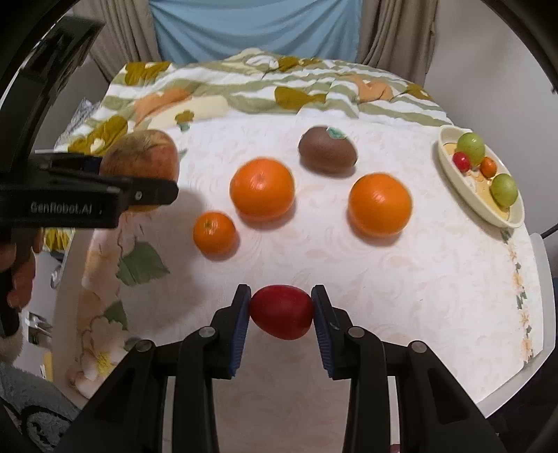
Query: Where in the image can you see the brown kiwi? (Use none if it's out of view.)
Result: (327, 150)
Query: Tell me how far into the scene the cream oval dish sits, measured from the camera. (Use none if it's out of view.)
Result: about 7.8 inches
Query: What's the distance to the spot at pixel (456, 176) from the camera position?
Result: about 7.4 inches
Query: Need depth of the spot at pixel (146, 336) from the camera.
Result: about 5.9 inches
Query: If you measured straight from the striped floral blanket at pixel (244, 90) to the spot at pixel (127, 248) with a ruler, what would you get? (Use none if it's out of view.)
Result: about 27.0 inches
